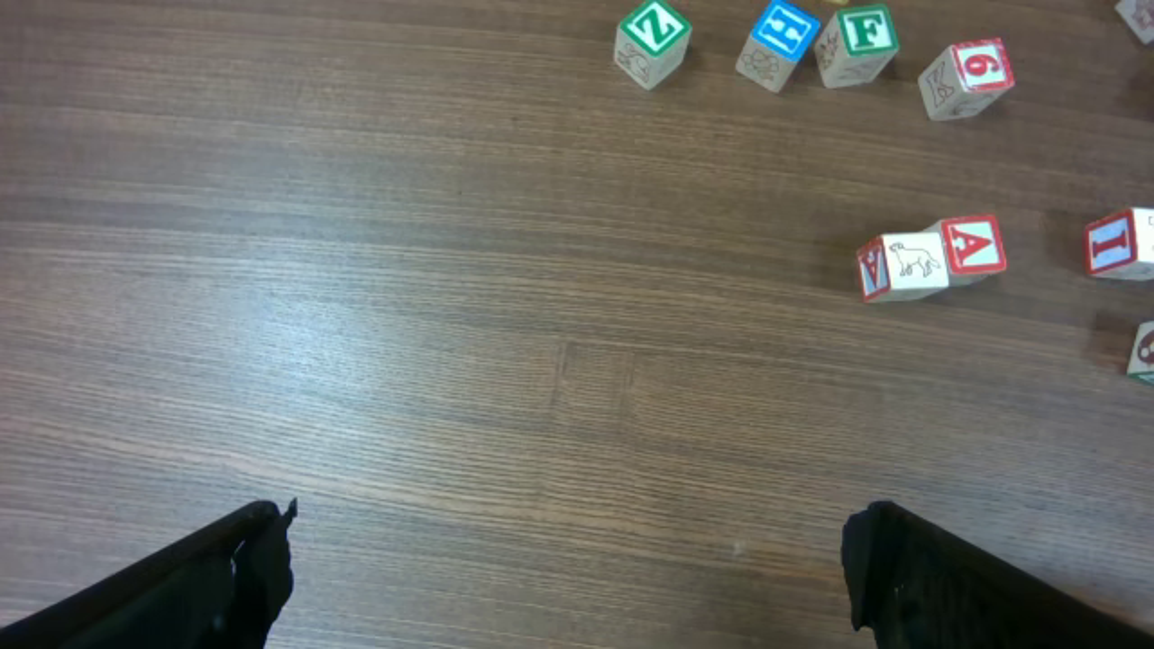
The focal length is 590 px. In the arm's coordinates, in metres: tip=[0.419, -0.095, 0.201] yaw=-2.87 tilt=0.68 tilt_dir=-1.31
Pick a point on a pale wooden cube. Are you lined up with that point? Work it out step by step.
Pale wooden cube: pixel (904, 273)
Where the gripper would land if it went straight down: (575, 482)
Gap right in the image ≈ 0.163 m
Gap up in the image ≈ 0.102 m
Image right, in the arm's axes = (cos(yaw), sin(yaw)) = (cos(-2.87), sin(-2.87)) = (-0.963, -0.268)
Image up, in the arm's axes = (-sin(yaw), cos(yaw)) = (0.268, -0.963)
Move = gap right × image right + gap up × image up = 0.163 × (-0.963, -0.268) + 0.102 × (0.268, -0.963) = (-0.130, -0.142) m
Target = tip + move = (0.419, -0.095) + (-0.130, -0.142) = (0.289, -0.237) m
Length of the move = √((-0.130)² + (-0.142)²) = 0.193 m
Lined up (within 0.02 m)? 0.193 ≥ 0.02, so no
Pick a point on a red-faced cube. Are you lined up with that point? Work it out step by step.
Red-faced cube: pixel (1120, 235)
Where the gripper would land if it went straight down: (575, 482)
Gap right in the image ≈ 0.282 m
Gap up in the image ≈ 0.125 m
Image right, in the arm's axes = (cos(yaw), sin(yaw)) = (cos(-2.87), sin(-2.87)) = (-0.963, -0.268)
Image up, in the arm's axes = (-sin(yaw), cos(yaw)) = (0.268, -0.963)
Move = gap right × image right + gap up × image up = 0.282 × (-0.963, -0.268) + 0.125 × (0.268, -0.963) = (-0.238, -0.196) m
Target = tip + move = (0.419, -0.095) + (-0.238, -0.196) = (0.181, -0.291) m
Length of the move = √((-0.238)² + (-0.196)²) = 0.308 m
Lined up (within 0.02 m)? 0.308 ≥ 0.02, so no
